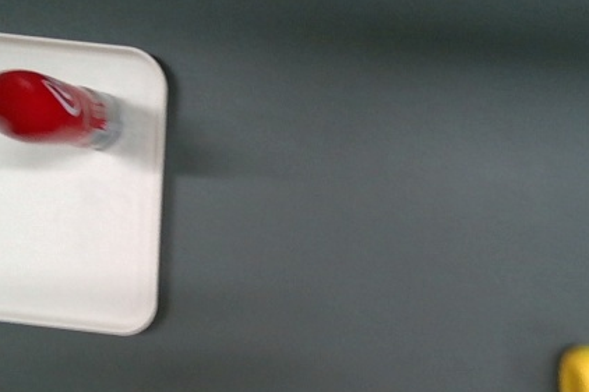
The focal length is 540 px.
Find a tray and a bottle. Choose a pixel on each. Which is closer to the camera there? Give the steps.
Tray: at (9, 230), depth: about 51.0 cm
Bottle: at (28, 105), depth: about 36.9 cm
Compare the depths: 36.9 < 51.0
Closer to the camera: bottle
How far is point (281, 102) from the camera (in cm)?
49.1
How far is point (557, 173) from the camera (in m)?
0.503
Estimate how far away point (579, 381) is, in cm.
50.0
